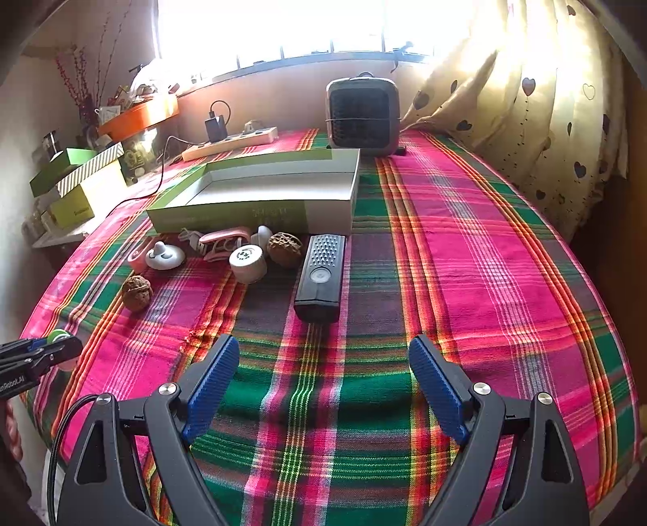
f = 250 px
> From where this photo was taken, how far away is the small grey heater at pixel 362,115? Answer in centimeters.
around 32.1 centimeters
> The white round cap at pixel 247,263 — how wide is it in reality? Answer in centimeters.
around 2.7 centimeters
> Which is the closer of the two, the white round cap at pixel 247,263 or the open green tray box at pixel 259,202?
the white round cap
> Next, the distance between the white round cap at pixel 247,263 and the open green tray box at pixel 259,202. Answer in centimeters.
around 6.3 centimeters
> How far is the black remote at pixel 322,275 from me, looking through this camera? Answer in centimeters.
around 15.5 centimeters
